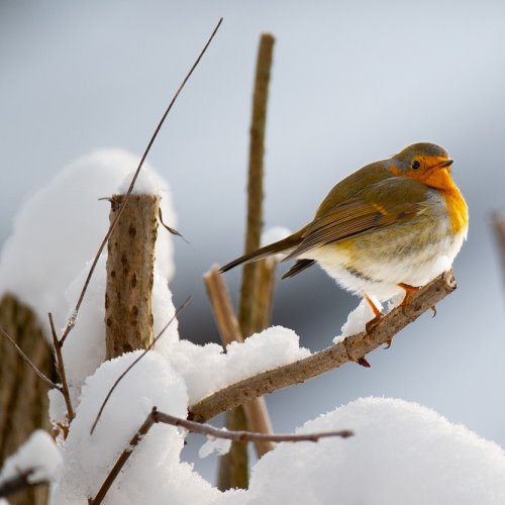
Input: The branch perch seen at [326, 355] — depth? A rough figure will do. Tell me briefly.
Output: Looks like 22 in.
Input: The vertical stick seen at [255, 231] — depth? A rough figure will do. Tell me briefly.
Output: Looks like 29 in.
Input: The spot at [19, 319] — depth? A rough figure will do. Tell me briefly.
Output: Looks like 29 in.
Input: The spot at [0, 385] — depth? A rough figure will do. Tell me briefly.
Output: Looks like 28 in.
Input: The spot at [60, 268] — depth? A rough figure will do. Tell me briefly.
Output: Looks like 29 in.
